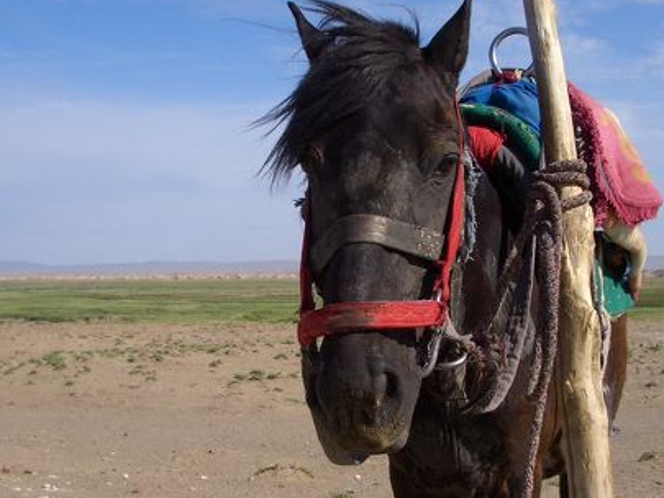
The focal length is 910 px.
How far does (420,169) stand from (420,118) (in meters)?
0.16

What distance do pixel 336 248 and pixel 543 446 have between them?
1.45 m

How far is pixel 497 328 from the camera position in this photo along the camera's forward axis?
10.6 ft

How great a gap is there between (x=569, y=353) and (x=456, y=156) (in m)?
0.80

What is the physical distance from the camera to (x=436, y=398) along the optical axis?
3.09m

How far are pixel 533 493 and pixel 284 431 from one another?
39.4 ft

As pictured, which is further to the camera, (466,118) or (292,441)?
(292,441)

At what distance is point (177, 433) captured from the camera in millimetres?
14862

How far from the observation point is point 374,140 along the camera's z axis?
2.70m

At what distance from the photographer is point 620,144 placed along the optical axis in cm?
421

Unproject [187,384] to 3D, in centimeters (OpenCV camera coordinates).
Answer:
(-324, 304, 2052)

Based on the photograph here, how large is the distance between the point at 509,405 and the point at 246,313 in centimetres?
4588

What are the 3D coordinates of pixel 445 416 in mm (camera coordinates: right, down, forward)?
(402, 597, 3225)

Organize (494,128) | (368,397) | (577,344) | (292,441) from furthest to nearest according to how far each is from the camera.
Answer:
1. (292,441)
2. (494,128)
3. (577,344)
4. (368,397)

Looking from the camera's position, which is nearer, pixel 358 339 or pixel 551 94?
pixel 358 339

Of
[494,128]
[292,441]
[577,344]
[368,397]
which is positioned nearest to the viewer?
[368,397]

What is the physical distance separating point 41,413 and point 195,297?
6122 cm

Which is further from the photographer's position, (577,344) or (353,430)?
(577,344)

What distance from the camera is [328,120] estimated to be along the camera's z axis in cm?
274

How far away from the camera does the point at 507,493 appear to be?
3.33m

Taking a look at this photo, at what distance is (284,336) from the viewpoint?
108 ft

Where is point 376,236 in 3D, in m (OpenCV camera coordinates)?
(0.12, -0.03, 2.56)

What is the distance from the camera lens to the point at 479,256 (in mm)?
3209
